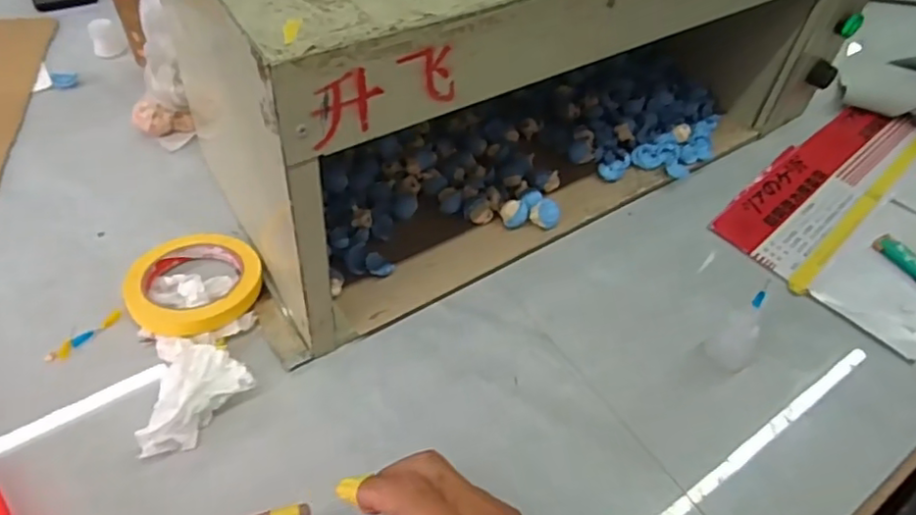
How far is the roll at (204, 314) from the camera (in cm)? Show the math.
Edges: (122, 283), (262, 283)
Actual span ≈ 12.0 cm
Span in pixels = 262 - 122 = 140 px
Focal length ≈ 630 px
Depth = focal length · actual span / span in pixels = 630 · 12.0 / 140 = 54.0 cm
